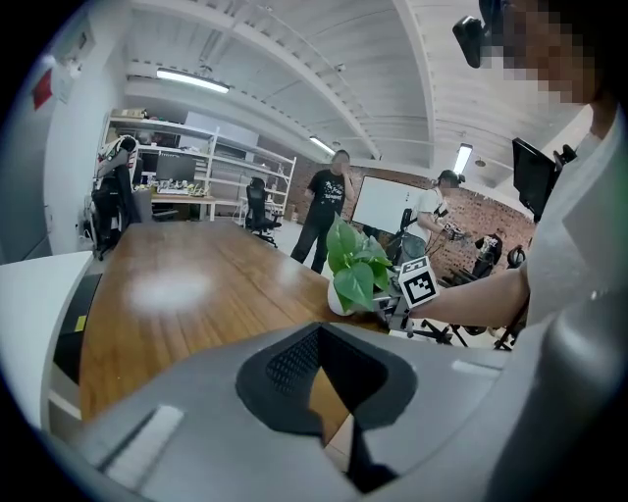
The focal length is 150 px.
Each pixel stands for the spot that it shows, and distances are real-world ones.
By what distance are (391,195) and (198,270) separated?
295.4cm

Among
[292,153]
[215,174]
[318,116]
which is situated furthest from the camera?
[292,153]

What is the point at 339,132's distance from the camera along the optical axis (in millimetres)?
3302

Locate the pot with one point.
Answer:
(336, 297)

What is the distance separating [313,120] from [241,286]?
4191 millimetres

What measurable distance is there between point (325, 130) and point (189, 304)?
15.188 ft

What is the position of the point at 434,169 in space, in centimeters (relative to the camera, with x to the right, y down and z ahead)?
(308.3, -222.9, 310.2)

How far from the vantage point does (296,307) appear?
0.35 meters

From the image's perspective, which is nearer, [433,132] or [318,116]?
[433,132]

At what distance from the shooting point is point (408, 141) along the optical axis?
2.44 metres

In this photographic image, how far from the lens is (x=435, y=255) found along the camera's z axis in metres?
3.32

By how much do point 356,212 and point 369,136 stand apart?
2.12 meters

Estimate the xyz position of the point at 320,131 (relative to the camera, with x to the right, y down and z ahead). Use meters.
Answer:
(0.033, -3.355, 3.489)

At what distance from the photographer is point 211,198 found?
68.29 inches

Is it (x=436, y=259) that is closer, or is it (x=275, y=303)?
(x=275, y=303)

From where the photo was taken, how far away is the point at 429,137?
196.0 cm

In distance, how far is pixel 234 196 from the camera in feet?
13.34

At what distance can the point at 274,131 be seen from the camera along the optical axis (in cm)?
323.0
